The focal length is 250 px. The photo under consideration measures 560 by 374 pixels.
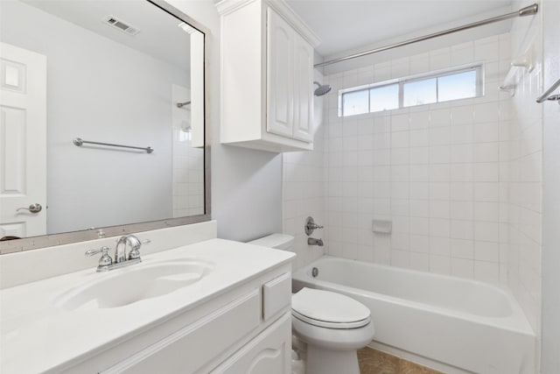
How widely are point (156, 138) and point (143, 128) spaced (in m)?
0.07

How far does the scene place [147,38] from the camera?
1.14m

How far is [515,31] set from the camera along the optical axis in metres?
1.71

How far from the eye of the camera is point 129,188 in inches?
41.9

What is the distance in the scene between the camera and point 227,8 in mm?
1389

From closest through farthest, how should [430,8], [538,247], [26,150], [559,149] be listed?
[26,150], [559,149], [538,247], [430,8]

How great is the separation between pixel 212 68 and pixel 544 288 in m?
2.00

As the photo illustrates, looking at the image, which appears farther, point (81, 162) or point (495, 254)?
point (495, 254)

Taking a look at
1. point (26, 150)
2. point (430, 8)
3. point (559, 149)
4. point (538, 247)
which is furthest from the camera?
point (430, 8)

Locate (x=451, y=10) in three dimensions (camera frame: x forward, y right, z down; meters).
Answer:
(1.88, 1.29, -1.32)

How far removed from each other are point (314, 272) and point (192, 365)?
5.63 feet

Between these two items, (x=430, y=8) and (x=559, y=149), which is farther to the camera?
(x=430, y=8)

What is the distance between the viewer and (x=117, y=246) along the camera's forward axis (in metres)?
0.93

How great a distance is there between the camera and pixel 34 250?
79 cm

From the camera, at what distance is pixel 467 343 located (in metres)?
1.44

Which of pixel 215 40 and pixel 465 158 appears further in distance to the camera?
pixel 465 158

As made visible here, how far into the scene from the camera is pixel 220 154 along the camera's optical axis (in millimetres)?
1458

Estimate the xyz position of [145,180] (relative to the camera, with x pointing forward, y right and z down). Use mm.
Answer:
(1133, -606, -28)

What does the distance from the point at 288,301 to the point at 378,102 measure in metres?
2.11

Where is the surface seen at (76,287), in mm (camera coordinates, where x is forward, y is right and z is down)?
(736, -596, 295)

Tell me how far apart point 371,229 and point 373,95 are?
132 centimetres

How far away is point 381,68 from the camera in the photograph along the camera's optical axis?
7.70ft

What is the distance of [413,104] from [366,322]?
1877 millimetres
